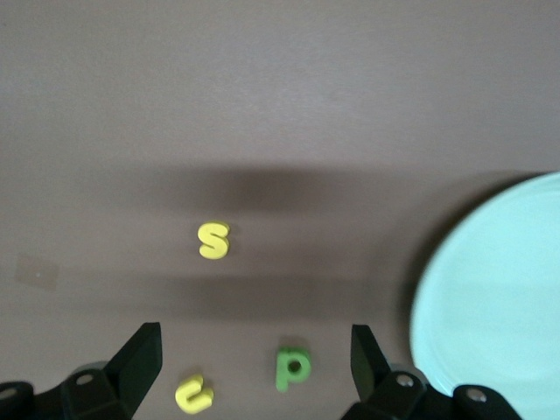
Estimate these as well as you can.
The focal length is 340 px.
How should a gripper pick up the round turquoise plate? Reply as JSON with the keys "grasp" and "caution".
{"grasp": "pinch the rim", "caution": "keep it level while lifting"}
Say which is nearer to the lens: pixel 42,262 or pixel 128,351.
pixel 128,351
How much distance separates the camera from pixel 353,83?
213 mm
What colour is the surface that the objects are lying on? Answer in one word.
Grey
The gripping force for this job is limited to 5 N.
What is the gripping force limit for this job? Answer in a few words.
5 N
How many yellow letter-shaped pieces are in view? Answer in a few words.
Two yellow pieces
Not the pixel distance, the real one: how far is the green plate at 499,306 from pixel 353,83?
185 mm
